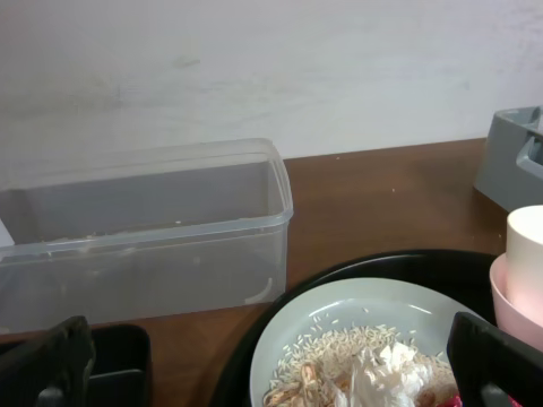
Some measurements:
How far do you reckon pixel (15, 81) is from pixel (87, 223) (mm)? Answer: 244 millimeters
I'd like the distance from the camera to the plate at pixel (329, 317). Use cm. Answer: 31 centimeters
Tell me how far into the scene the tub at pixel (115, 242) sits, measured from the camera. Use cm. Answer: 27 centimeters
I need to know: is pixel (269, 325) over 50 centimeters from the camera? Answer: no
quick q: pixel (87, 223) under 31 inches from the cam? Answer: yes
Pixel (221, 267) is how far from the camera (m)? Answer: 0.30 meters
